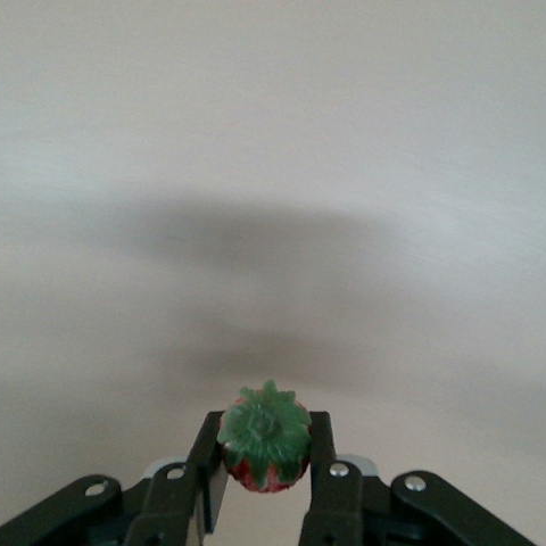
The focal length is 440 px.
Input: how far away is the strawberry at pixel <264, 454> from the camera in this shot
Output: About 130 millimetres.
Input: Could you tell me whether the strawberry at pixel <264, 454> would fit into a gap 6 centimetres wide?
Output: Yes.
